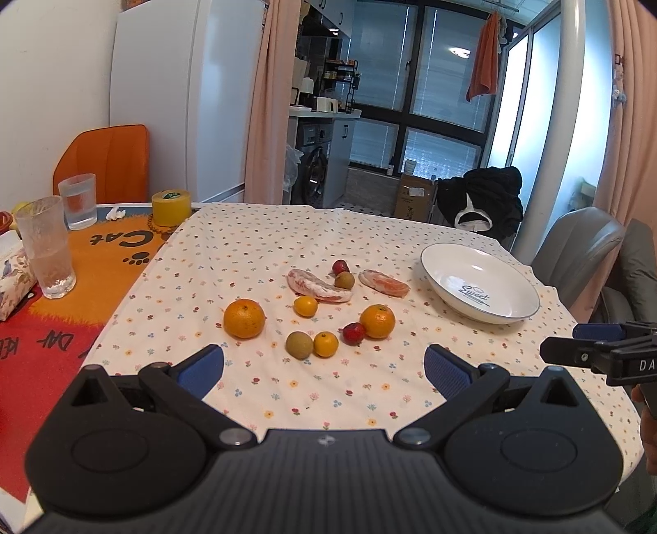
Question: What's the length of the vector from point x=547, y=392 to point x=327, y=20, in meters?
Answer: 2.473 meters

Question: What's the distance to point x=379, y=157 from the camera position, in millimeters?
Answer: 2865 millimeters

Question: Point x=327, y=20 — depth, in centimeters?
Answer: 166.2 centimeters

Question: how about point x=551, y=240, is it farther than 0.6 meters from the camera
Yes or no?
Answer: yes

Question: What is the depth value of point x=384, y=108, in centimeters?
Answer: 261.0 centimeters

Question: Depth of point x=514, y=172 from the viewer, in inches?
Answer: 49.3 inches

